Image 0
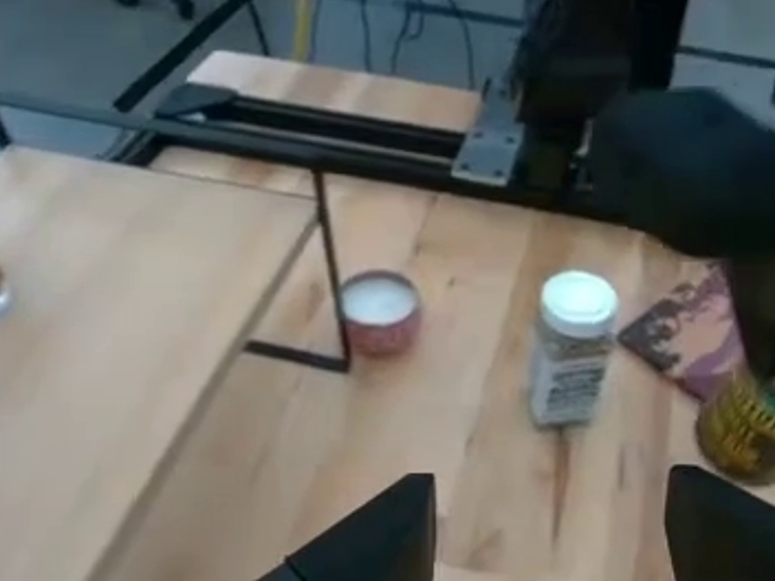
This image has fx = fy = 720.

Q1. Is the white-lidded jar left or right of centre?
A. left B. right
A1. B

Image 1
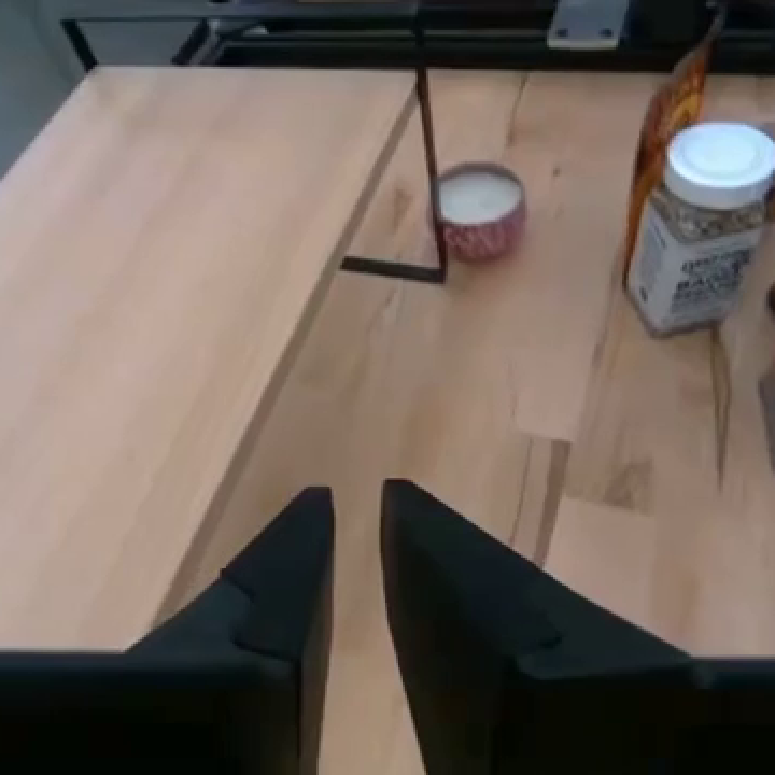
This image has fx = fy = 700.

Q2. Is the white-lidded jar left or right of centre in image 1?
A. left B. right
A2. B

